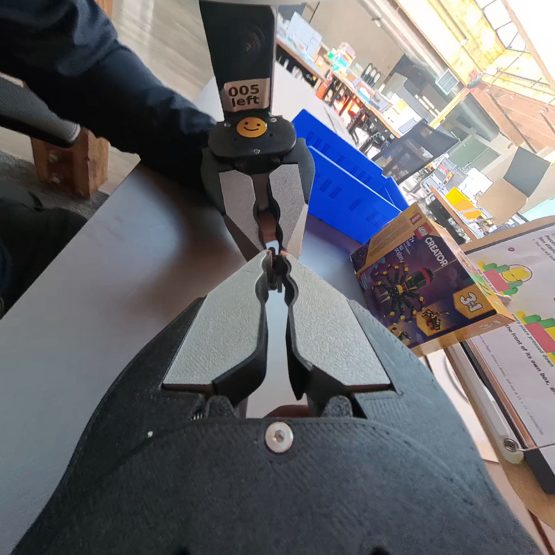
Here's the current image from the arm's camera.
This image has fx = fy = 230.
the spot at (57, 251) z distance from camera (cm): 32.7
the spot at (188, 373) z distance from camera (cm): 6.7
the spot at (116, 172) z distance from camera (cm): 120.0
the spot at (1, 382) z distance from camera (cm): 13.1
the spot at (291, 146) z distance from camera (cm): 19.2
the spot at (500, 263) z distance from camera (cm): 34.1
